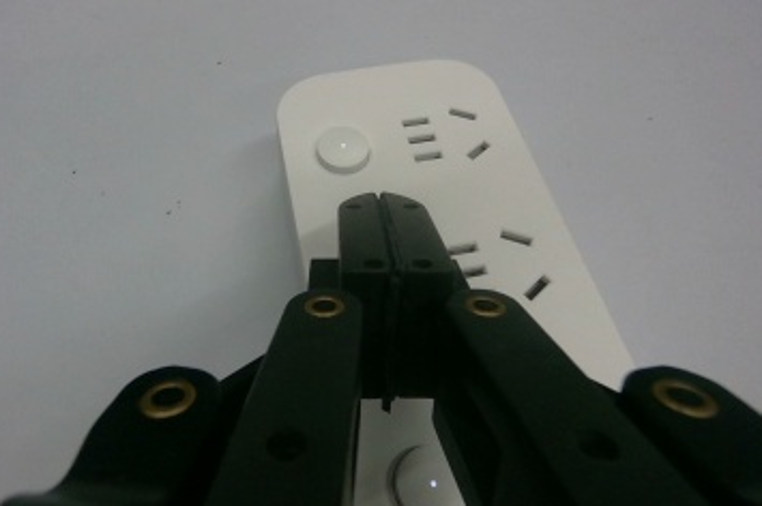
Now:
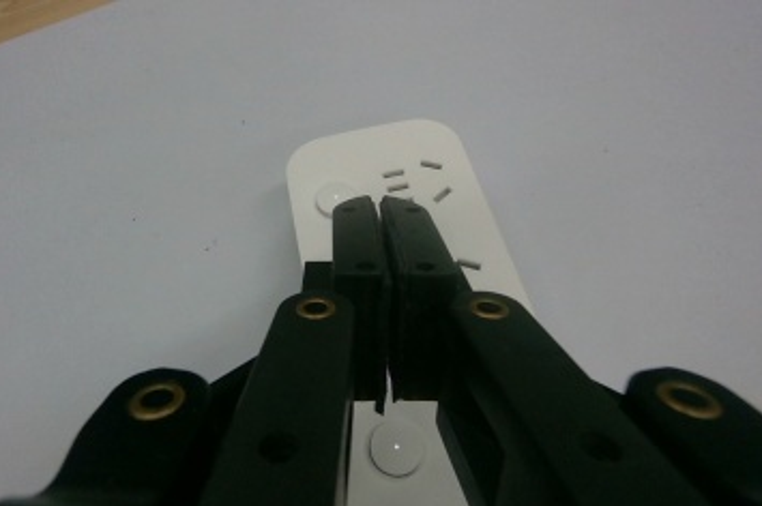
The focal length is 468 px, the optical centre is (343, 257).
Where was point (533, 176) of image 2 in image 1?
[567, 144]
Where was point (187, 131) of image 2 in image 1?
[153, 70]
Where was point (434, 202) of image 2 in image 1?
[469, 159]
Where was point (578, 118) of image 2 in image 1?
[615, 82]
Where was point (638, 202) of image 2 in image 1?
[687, 179]
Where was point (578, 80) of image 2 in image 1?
[613, 41]
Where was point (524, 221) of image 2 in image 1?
[559, 195]
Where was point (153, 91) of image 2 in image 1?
[113, 21]
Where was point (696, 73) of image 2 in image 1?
[744, 41]
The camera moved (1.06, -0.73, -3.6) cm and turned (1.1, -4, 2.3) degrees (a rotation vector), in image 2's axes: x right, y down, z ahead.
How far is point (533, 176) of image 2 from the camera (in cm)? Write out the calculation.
Match in image 1: (567, 144)
Lens distortion: small
With the camera's turn undone = (567, 144) rotated by (-1.1, 4, -2.3) degrees = (603, 140)
Disparity in x = 603 − 533 = 70 px
Pixels from centre = 603 − 343 = 260 px
Depth = (focal length × move right − pixels from centre × move ahead) ÷ disparity = (468 × 1.06 − 260 × (-3.6)) ÷ 70 = (496.08 − (-936)) ÷ 70 = 1432.08 ÷ 70 = 20.5 cm
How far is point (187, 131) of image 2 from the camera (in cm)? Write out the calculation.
Match in image 1: (153, 70)
Lens distortion: small
With the camera's turn undone = (153, 70) rotated by (-1.1, 4, -2.3) degrees = (184, 92)
Disparity in y = 92 − 131 = -39 px
Pixels from centre = 92 − 257 = -165 px
Depth = (focal length × move down − pixels from centre × move ahead) ÷ disparity = (468 × (-0.73) − (-165) × (-3.6)) ÷ (-39) = (-341.64 − 594) ÷ (-39) = -935.64 ÷ (-39) = 24.0 cm
